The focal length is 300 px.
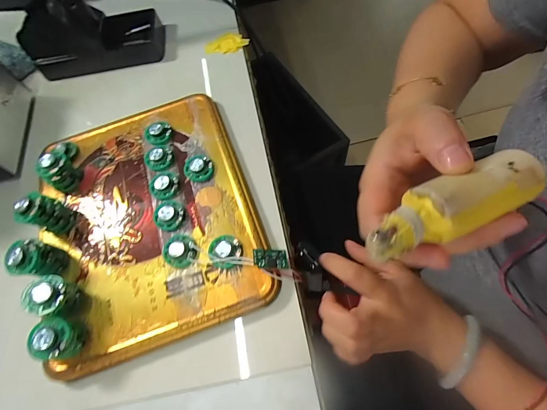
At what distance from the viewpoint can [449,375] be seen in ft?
0.831

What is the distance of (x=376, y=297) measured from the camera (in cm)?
24.1

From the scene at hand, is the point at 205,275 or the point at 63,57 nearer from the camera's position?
the point at 205,275

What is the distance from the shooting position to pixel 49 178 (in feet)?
0.919

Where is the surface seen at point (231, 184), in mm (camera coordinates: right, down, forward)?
(-39, -20, 282)

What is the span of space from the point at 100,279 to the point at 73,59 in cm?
28.7

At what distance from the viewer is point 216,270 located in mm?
247

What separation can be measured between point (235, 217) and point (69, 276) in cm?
15.3

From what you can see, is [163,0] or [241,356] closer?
[241,356]

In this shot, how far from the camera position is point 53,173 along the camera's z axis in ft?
0.917

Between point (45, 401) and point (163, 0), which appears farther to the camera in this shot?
point (163, 0)

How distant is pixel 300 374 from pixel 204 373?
7.4cm

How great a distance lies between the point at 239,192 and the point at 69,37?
0.291 metres

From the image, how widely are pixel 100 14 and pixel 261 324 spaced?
422mm

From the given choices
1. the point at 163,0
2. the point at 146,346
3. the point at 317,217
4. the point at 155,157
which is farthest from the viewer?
the point at 317,217

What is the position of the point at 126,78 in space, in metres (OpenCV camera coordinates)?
(-0.195, -0.167, 0.397)

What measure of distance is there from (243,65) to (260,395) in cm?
34.4

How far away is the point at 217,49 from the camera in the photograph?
380 mm

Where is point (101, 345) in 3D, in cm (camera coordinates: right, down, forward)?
(-13.4, 11.0, 23.4)

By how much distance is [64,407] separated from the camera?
0.758ft

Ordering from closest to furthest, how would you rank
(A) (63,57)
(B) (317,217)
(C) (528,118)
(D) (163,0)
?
(C) (528,118) → (A) (63,57) → (D) (163,0) → (B) (317,217)

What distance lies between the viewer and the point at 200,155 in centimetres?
29.4

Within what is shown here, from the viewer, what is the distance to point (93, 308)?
24.8 cm
